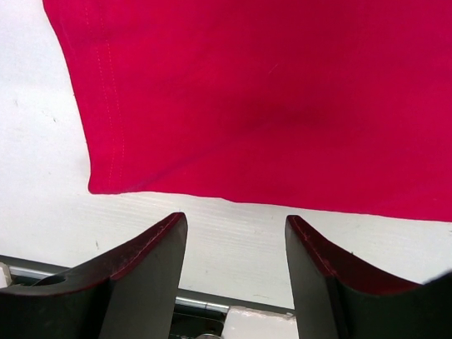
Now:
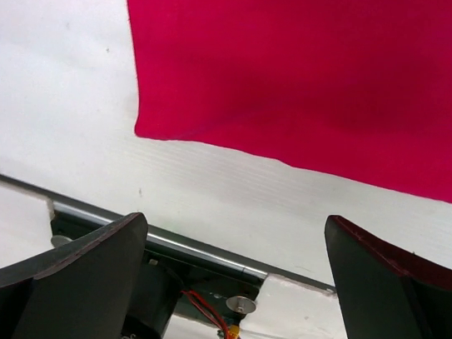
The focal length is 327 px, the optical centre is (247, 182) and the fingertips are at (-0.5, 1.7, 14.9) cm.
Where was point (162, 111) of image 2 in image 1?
[111, 167]
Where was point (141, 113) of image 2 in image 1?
[93, 170]
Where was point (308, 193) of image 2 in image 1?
[251, 224]
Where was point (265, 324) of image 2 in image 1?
out of view
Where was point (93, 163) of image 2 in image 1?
[48, 223]
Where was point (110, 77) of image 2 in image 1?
[59, 143]
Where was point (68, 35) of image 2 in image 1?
[17, 110]
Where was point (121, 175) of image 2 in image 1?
[76, 231]
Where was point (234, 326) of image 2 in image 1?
out of view
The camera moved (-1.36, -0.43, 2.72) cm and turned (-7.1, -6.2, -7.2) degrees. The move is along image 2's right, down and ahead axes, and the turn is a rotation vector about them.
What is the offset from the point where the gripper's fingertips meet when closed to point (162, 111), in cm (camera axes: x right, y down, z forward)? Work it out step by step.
Same point in image 1: (111, 167)
Lens distortion: small
Without the rotation = (111, 167) rotated by (7.1, 6.2, 7.2) degrees = (154, 113)
Parallax in x = 154 - 162 = -8 px, too small to triangulate
Depth by eye ~ 20.1 cm
Right of the camera = (x - centre x) * depth / focal length = (162 - 247) * 20.1 / 327 = -5.2 cm
Down from the camera = (y - centre y) * depth / focal length = (111 - 182) * 20.1 / 327 = -4.4 cm
Offset = (right, down, depth) - fingertips = (-5.2, -4.4, 20.1) - (-0.5, 1.7, 14.9) = (-4.7, -6.1, 5.2) cm
Between the fingers? no
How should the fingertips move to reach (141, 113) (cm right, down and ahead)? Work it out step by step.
Same point in image 1: (93, 170)
Lens distortion: small
Without the rotation = (93, 170) rotated by (7.1, 6.2, 7.2) degrees = (137, 114)
Parallax in x = 137 - 141 = -4 px, too small to triangulate
Depth by eye ~ 20.5 cm
Right of the camera = (x - centre x) * depth / focal length = (141 - 247) * 20.5 / 327 = -6.6 cm
Down from the camera = (y - centre y) * depth / focal length = (113 - 182) * 20.5 / 327 = -4.3 cm
Offset = (right, down, depth) - fingertips = (-6.6, -4.3, 20.5) - (-0.5, 1.7, 14.9) = (-6.1, -6.0, 5.6) cm
Between the fingers? no
